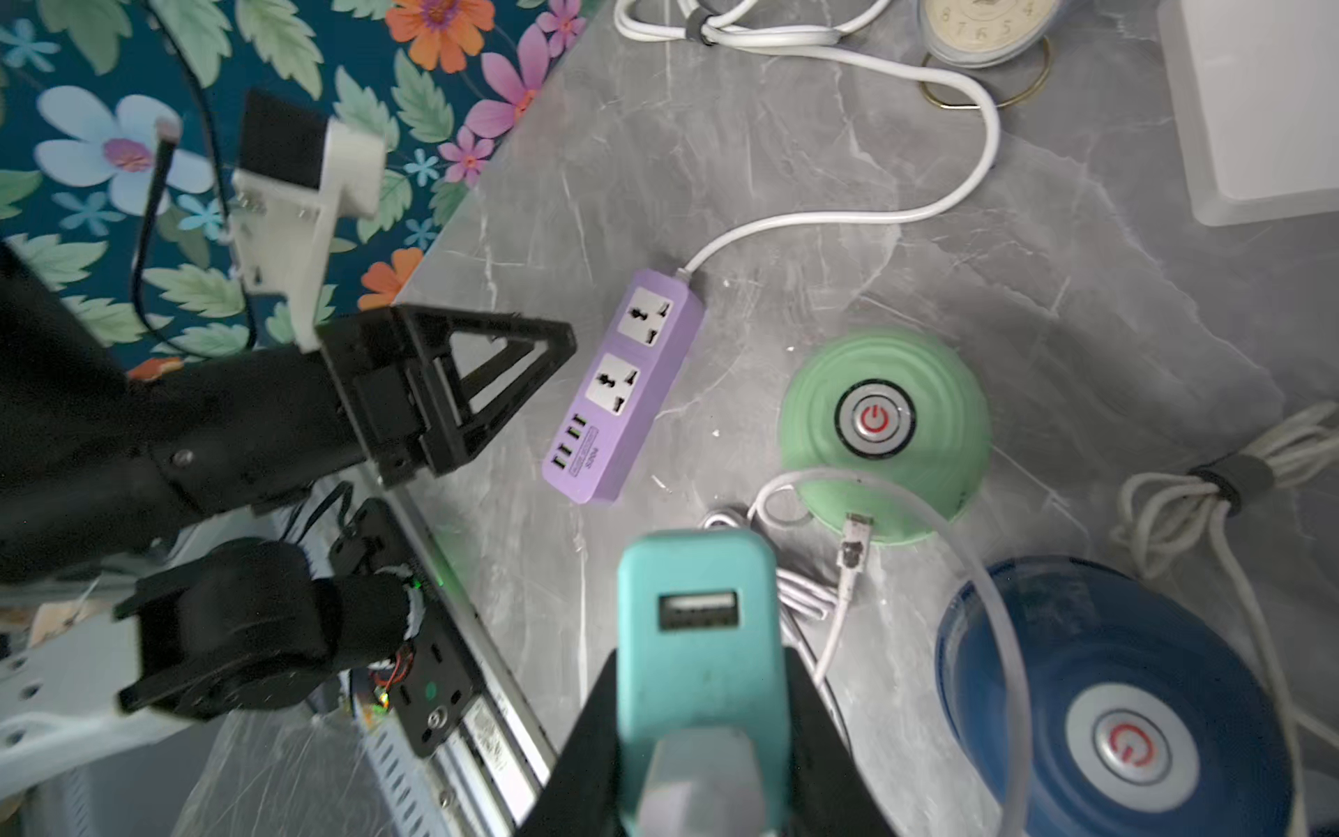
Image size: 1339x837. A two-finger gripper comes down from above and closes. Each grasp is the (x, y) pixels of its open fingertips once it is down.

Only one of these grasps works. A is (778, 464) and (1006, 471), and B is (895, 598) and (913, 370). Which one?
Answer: A

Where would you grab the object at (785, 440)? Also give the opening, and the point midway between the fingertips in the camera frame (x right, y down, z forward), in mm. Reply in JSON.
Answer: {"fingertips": [[778, 456], [1005, 464]], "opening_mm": 90, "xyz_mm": [82, 21, 202]}

